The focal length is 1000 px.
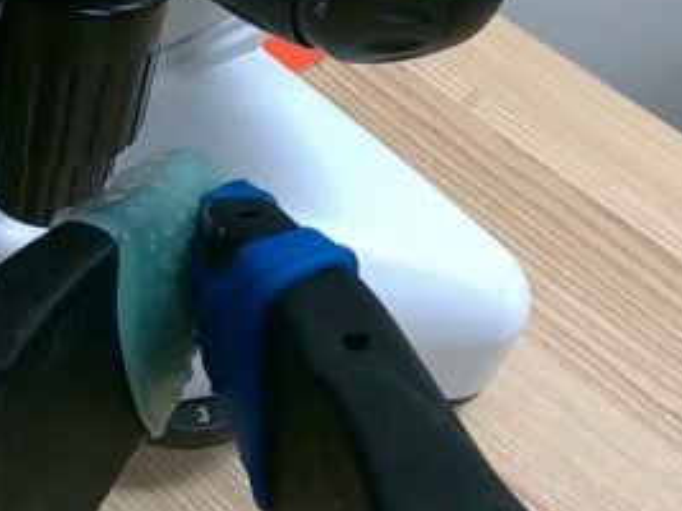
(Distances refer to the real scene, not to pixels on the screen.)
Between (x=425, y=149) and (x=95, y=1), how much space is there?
22.6 cm

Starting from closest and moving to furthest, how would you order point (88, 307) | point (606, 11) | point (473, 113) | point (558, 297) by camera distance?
1. point (88, 307)
2. point (558, 297)
3. point (473, 113)
4. point (606, 11)

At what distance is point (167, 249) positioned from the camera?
0.116m

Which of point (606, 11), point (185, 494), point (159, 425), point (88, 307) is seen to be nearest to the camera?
point (88, 307)

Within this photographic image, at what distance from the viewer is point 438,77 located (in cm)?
38.7

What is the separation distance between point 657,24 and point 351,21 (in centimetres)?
119.3

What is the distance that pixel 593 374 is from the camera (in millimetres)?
304

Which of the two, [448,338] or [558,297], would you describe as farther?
[558,297]

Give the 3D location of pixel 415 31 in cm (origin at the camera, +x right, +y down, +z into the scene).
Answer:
(1.4, -4.2, 18.5)

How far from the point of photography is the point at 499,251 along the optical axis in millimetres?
264

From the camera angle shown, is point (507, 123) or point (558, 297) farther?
point (507, 123)

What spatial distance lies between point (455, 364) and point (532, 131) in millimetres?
153

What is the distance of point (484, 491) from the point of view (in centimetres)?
7.3

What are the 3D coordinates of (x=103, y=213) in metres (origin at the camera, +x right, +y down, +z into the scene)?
(-0.027, -0.005, 0.111)

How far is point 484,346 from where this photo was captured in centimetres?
25.7

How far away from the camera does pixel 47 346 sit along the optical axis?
0.091m

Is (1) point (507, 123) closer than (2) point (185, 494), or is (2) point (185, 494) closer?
(2) point (185, 494)

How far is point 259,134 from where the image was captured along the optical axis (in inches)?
9.57

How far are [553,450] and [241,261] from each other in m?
0.195

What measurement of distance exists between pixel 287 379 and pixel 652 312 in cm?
25.9

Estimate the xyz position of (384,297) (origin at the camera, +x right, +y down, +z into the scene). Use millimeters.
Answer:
(10, 10, 237)

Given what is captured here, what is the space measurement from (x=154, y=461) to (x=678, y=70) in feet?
3.947

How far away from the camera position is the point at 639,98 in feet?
4.415
